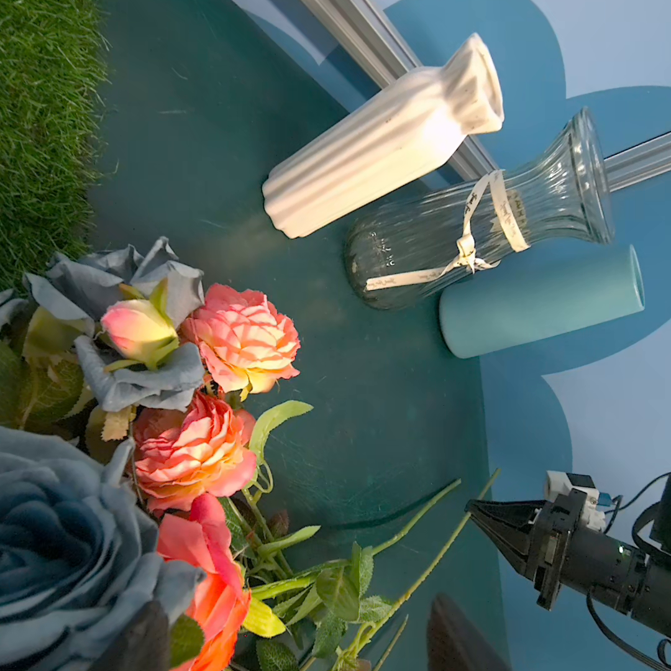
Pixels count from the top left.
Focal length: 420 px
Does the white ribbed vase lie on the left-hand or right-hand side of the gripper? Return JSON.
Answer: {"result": "right"}
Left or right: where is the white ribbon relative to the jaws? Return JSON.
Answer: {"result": "right"}
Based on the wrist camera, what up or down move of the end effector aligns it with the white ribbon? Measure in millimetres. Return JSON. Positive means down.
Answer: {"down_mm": -5}
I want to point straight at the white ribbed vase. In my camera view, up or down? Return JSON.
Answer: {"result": "up"}
